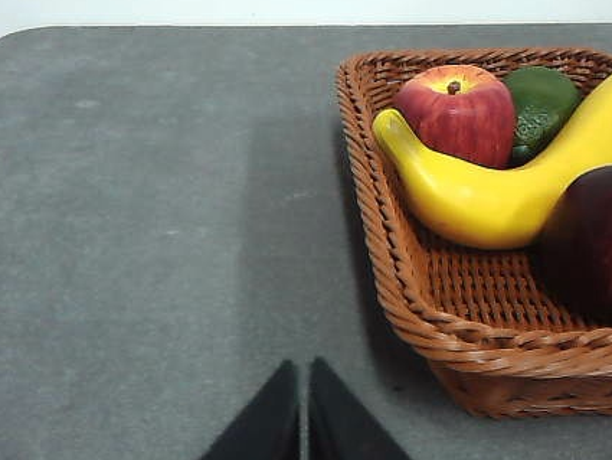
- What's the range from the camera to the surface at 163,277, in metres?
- Roughly 0.332 metres.
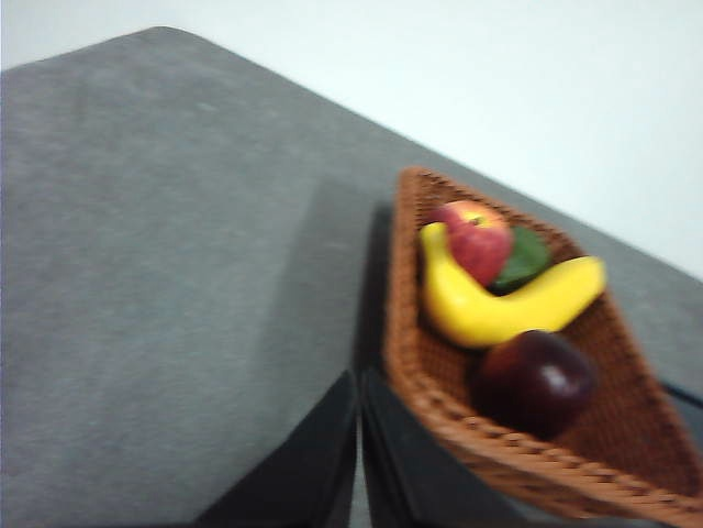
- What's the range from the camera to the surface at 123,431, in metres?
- Roughly 0.215 metres.
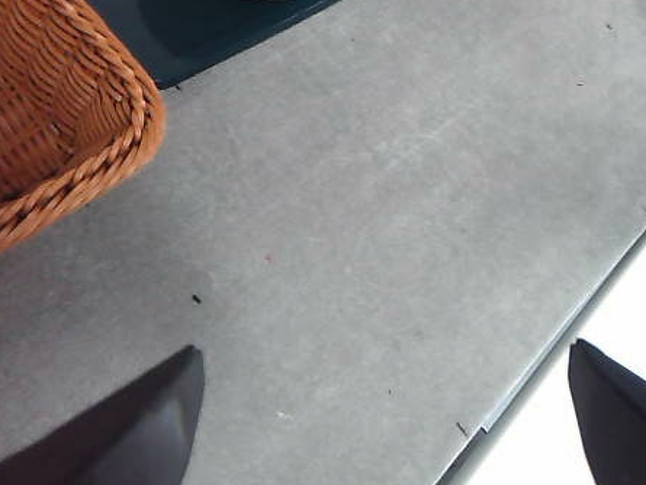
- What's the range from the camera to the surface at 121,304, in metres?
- Roughly 0.335 metres.
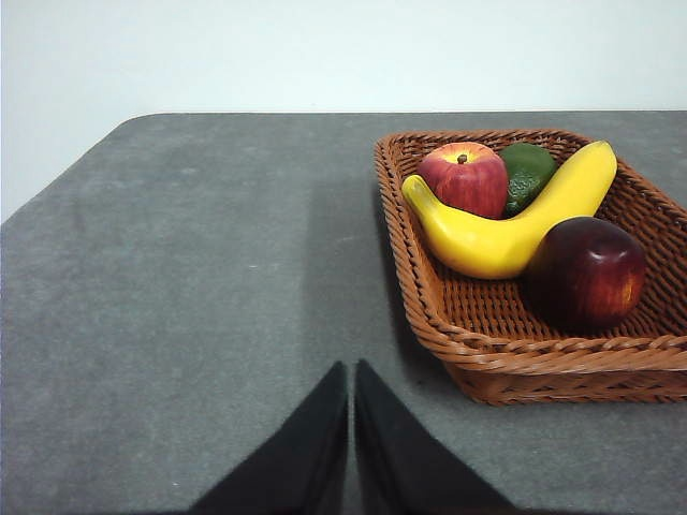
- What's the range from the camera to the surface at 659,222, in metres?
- Roughly 0.326 metres.
